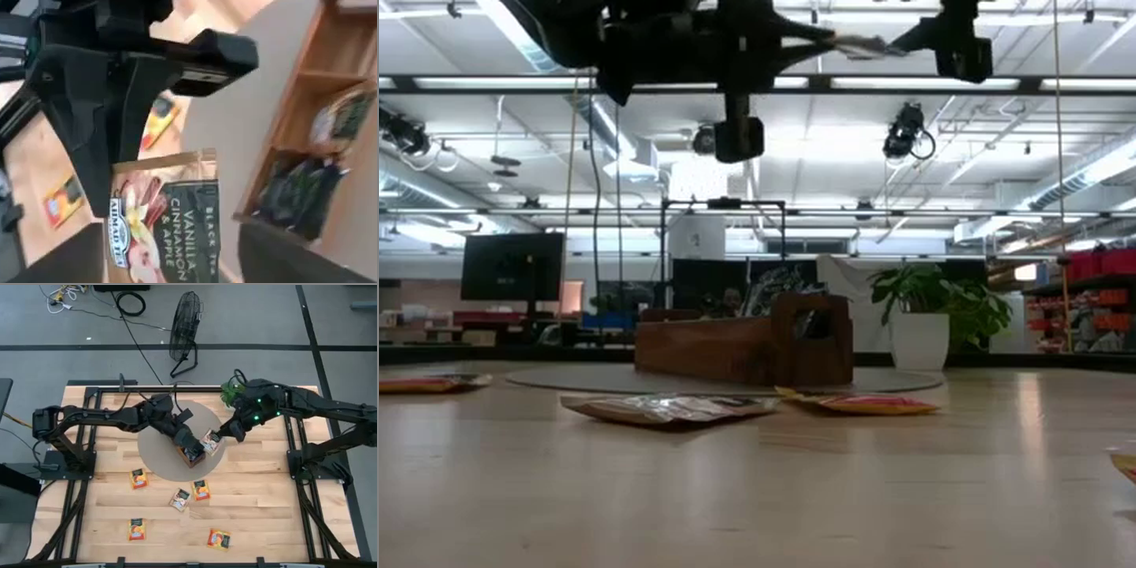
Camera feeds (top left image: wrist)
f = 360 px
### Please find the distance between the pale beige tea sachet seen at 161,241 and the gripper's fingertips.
roughly 3.5 cm

